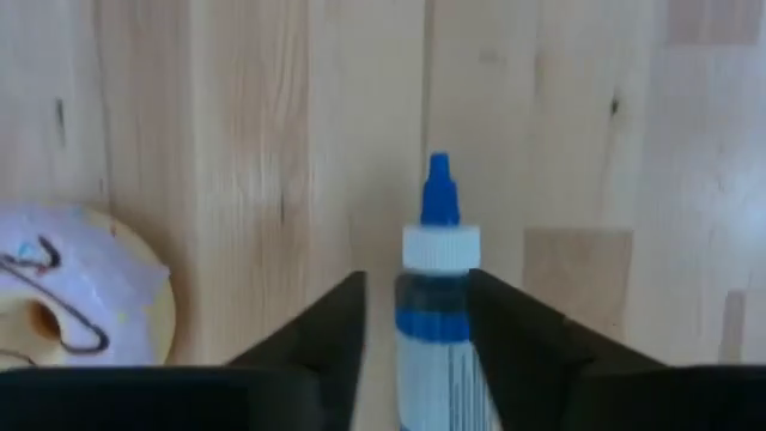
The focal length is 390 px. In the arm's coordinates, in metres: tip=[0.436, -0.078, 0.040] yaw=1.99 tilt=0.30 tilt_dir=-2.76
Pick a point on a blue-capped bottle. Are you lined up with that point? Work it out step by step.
Blue-capped bottle: at (437, 314)
Where the gripper would land: (417, 277)
Error right in the image ≈ 0.006 m
Error up in the image ≈ -0.011 m
Image right, in the arm's axes = (cos(yaw), sin(yaw)) = (cos(1.99), sin(1.99)) = (-0.407, 0.913)
Image up, in the arm's axes = (-sin(yaw), cos(yaw)) = (-0.913, -0.407)
Move = error right * image right + error up * image up = 0.006 * (-0.407, 0.913) + (-0.011) * (-0.913, -0.407) = (0.008, 0.010) m
New position = tip + move = (0.436, -0.078) + (0.008, 0.010) = (0.444, -0.068) m
Length of the move = sqrt(0.008^2 + 0.010^2) = 0.013 m
Lined up (within 0.02 m)? 0.013 < 0.02, so yes
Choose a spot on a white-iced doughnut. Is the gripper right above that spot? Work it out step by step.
White-iced doughnut: at (66, 298)
Where the gripper would land: (417, 277)
Error right in the image ≈ -0.114 m
Error up in the image ≈ -0.007 m
Image right, in the arm's axes = (cos(yaw), sin(yaw)) = (cos(1.99), sin(1.99)) = (-0.407, 0.913)
Image up, in the arm's axes = (-sin(yaw), cos(yaw)) = (-0.913, -0.407)
Move = error right * image right + error up * image up = -0.114 * (-0.407, 0.913) + (-0.007) * (-0.913, -0.407) = (0.053, -0.101) m
New position = tip + move = (0.436, -0.078) + (0.053, -0.101) = (0.489, -0.179) m
Length of the move = sqrt(0.053^2 + (-0.101)^2) = 0.114 m
Lined up (within 0.02 m)? 0.114 >= 0.02, so no
